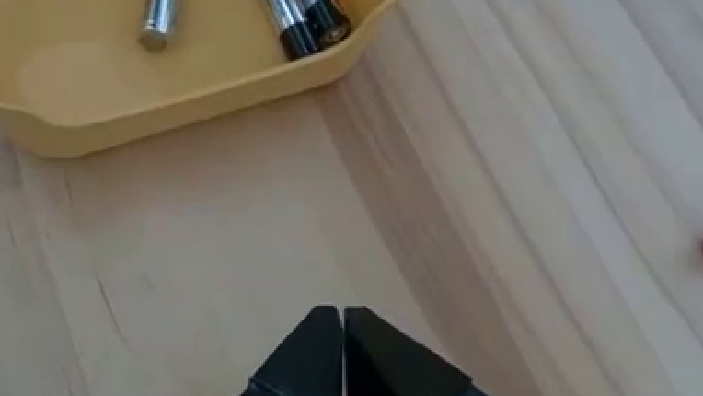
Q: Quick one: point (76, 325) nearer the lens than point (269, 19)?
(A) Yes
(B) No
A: A
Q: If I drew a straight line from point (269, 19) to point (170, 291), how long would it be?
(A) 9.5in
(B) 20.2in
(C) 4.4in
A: C
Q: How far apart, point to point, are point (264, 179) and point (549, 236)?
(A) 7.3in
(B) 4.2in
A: B
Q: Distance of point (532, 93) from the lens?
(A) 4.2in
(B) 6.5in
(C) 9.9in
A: C
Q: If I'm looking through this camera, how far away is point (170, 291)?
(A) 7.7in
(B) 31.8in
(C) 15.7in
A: A
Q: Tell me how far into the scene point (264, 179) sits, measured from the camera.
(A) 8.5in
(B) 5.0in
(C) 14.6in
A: A
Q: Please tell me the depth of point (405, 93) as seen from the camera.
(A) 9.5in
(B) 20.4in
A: A
